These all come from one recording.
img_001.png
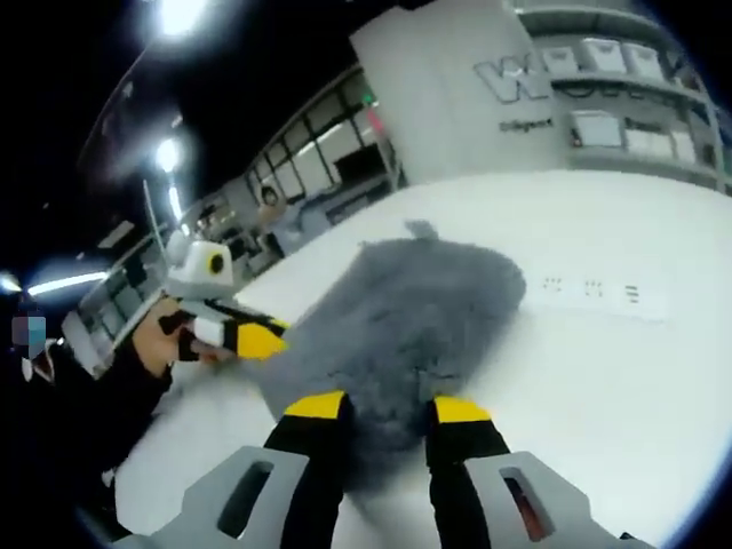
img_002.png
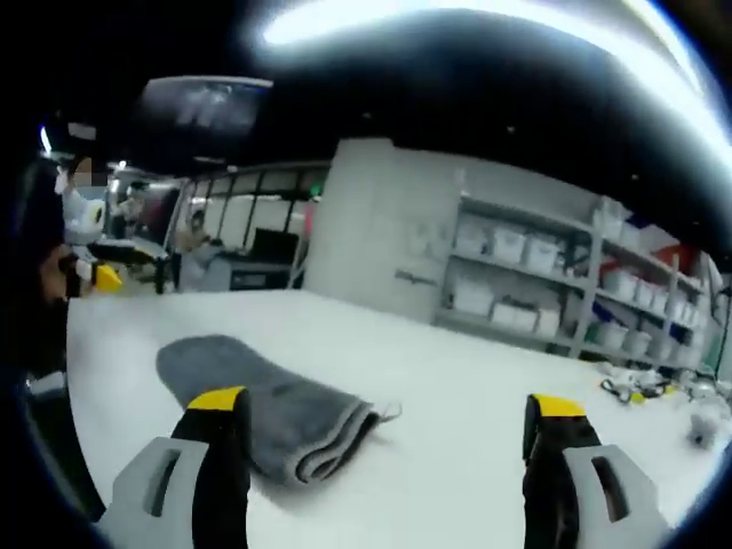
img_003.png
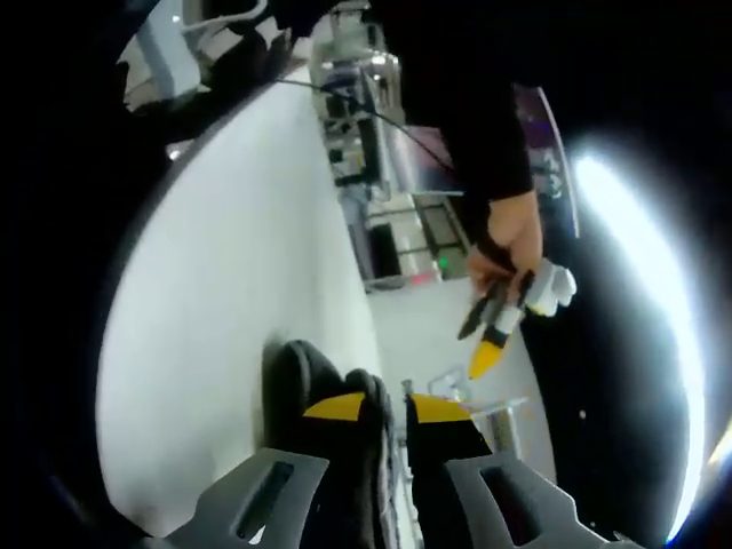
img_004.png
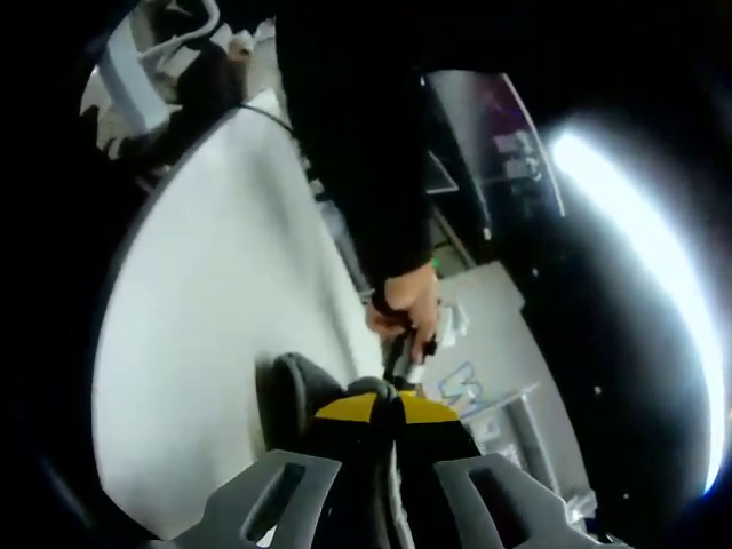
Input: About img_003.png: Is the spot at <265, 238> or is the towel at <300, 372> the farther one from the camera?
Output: spot at <265, 238>
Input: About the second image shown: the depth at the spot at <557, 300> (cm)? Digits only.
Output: 252.2
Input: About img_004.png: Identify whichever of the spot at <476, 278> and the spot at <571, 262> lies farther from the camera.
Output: spot at <476, 278>
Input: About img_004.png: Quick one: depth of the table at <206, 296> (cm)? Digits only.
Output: 9.4
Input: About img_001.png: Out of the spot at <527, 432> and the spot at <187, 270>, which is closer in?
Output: spot at <527, 432>
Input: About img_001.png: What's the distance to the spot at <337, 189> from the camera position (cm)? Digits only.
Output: 252.1
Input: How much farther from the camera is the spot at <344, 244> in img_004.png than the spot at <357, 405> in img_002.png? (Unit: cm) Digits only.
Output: 228.7
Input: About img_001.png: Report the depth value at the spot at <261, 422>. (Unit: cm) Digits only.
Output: 17.4
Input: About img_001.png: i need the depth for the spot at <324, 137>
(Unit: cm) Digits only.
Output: 357.5
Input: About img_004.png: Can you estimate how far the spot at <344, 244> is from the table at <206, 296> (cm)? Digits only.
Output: 253.0
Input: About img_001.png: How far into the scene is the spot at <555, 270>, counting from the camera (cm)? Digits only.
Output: 20.4
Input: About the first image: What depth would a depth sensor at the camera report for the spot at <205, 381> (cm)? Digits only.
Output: 26.0
